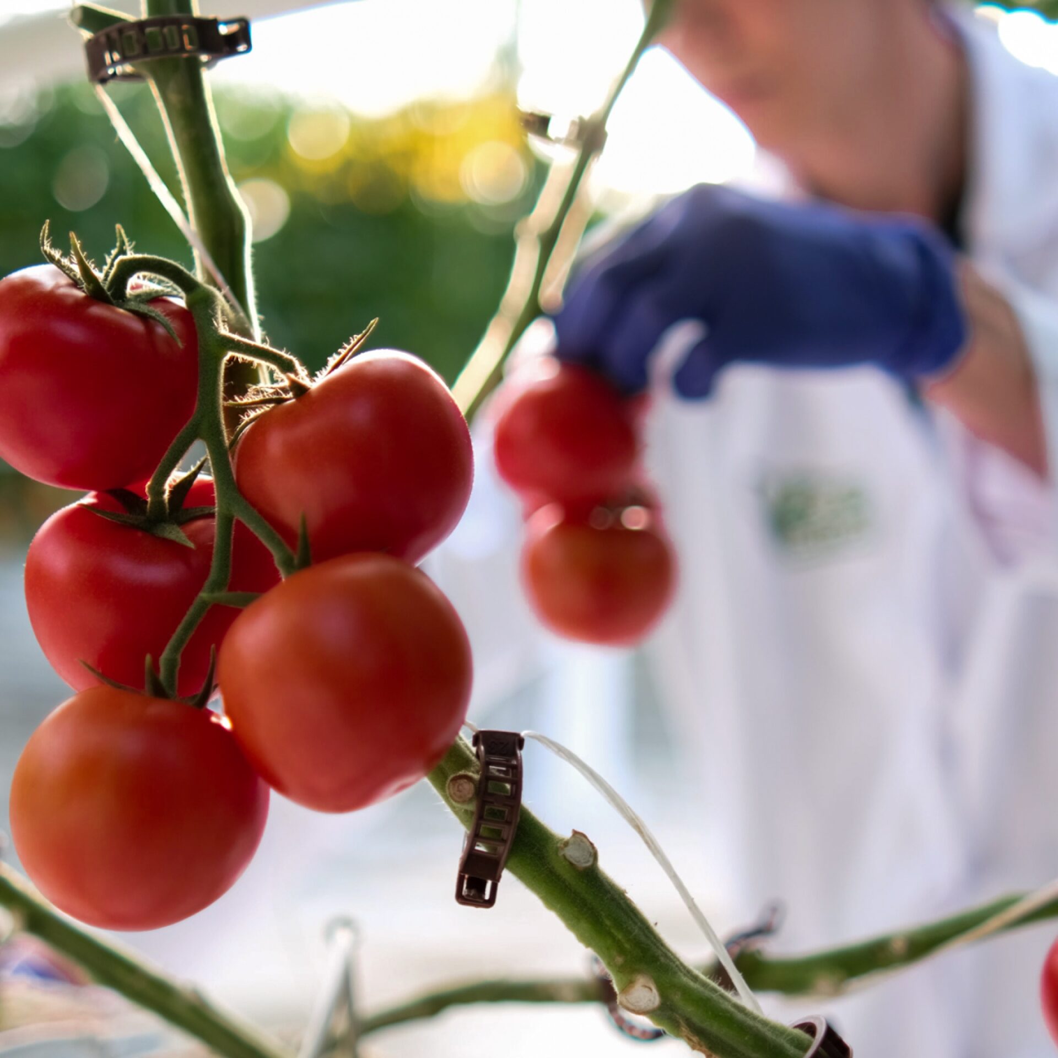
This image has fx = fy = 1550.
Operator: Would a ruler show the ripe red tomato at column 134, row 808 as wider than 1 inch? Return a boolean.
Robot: true
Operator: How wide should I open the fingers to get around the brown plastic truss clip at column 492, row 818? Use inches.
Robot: 0.4 inches
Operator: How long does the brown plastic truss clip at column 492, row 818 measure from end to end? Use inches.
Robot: 1.7 inches
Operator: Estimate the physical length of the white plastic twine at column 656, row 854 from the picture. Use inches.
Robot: 4.3 inches
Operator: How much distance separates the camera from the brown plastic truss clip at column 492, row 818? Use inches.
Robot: 14.4 inches
